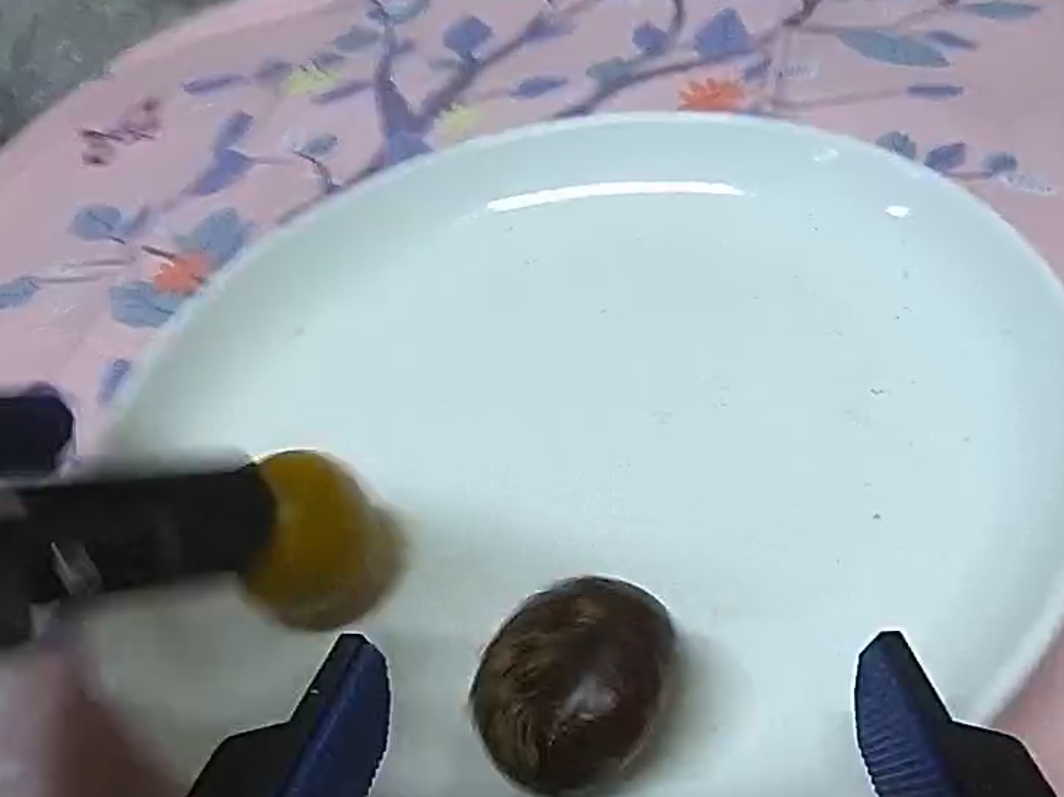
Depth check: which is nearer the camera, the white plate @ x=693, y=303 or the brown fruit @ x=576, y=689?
brown fruit
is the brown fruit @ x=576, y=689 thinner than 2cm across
no
